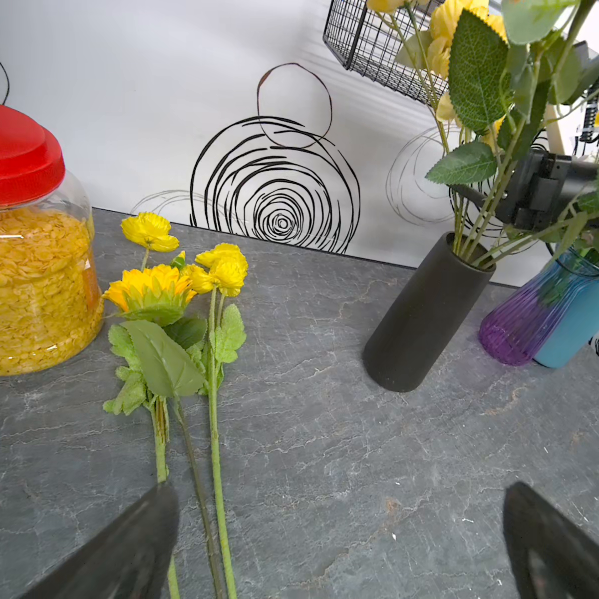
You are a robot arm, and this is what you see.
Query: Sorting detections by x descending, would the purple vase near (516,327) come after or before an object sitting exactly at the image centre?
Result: before
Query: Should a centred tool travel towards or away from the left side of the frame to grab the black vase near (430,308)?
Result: away from
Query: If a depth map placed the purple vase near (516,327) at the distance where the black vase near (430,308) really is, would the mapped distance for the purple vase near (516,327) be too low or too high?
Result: too low
